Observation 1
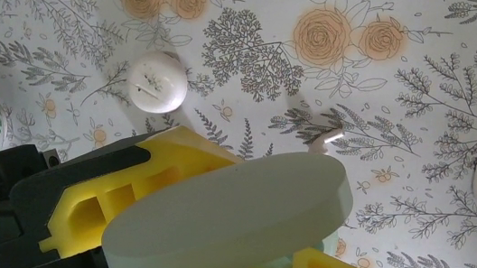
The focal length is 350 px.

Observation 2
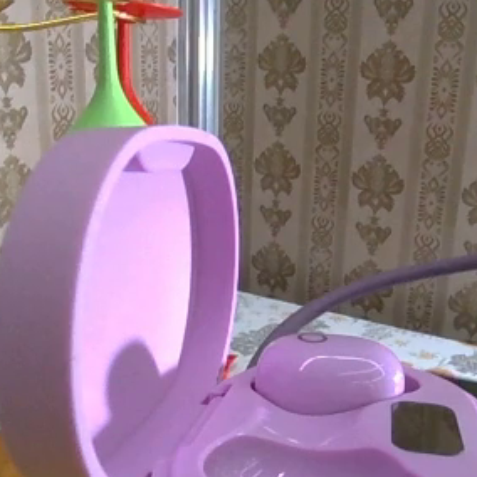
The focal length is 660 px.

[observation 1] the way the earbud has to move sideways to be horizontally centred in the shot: left.
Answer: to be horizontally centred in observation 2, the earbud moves left.
